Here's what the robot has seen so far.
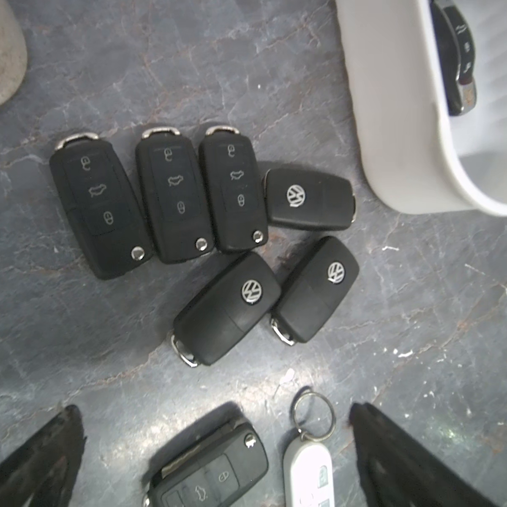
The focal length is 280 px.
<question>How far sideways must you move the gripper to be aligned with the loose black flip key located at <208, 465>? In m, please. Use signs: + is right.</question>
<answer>-0.004</answer>
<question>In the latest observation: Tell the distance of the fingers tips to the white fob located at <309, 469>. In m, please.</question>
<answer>0.118</answer>
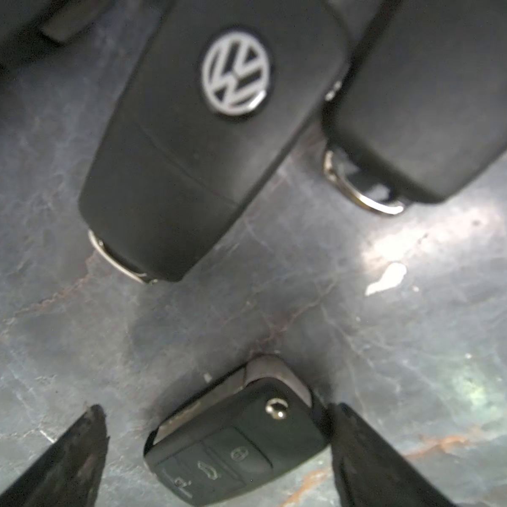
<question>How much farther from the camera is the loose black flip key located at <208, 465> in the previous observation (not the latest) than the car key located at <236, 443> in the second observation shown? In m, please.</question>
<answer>0.064</answer>
